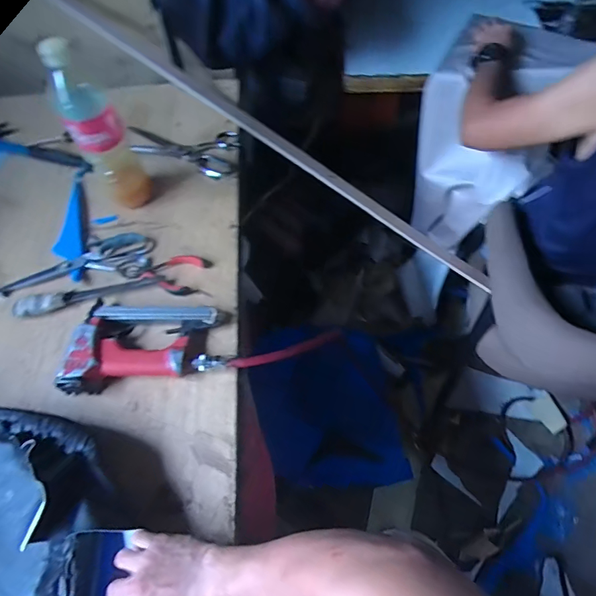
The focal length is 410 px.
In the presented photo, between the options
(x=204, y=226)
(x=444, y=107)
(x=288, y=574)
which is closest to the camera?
(x=288, y=574)

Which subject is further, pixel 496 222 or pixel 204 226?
pixel 496 222

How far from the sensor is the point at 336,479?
1.182 metres

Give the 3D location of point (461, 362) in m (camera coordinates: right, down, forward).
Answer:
(0.454, 0.180, 1.138)

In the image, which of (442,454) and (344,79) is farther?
(442,454)

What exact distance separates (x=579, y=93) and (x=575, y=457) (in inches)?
41.50

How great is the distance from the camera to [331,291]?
1.462 metres

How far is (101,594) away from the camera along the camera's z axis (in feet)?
1.359

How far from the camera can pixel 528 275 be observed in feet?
2.715

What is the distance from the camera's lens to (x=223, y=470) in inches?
20.59

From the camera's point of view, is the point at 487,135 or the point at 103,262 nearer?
the point at 103,262

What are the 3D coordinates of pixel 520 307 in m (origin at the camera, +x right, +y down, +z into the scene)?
(0.460, 0.020, 0.844)

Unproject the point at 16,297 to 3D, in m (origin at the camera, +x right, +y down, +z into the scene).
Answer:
(-0.452, -0.001, 0.658)

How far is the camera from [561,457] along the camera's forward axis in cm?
123.4

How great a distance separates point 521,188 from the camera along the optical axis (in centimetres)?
98.1

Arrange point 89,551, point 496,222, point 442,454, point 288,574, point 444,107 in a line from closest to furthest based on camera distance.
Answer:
1. point 288,574
2. point 89,551
3. point 496,222
4. point 444,107
5. point 442,454

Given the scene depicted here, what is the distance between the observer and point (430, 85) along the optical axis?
0.979 m

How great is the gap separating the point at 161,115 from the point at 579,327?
38.34 inches

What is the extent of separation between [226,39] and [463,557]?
4.631ft

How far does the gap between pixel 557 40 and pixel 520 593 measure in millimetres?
1398

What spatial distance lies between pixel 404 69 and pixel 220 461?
98.3cm

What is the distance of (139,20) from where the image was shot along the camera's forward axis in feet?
3.138

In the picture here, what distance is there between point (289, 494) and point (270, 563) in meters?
0.851
